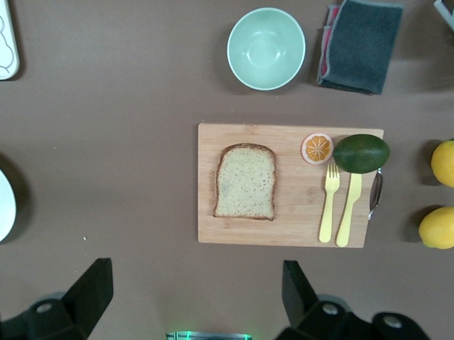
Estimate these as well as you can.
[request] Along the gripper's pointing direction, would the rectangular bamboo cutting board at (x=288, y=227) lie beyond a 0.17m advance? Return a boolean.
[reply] true
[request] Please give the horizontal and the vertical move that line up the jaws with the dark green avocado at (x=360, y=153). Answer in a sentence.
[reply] Centering the claw on the dark green avocado at (x=360, y=153) means moving it 0.241m right and 0.038m up.
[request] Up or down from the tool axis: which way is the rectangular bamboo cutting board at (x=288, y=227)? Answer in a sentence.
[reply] In the gripper frame, pointing straight at the rectangular bamboo cutting board at (x=288, y=227) requires the gripper to move down.
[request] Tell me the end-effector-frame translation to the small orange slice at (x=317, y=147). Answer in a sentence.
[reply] In the tool frame, the offset from the fingertips to the small orange slice at (x=317, y=147) is 0.190m right, 0.044m up and 0.361m forward.
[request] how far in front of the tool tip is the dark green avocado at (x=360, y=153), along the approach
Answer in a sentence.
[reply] Counting only the direction the gripper points, the dark green avocado at (x=360, y=153) is ahead of the jaw tips by 0.304m.
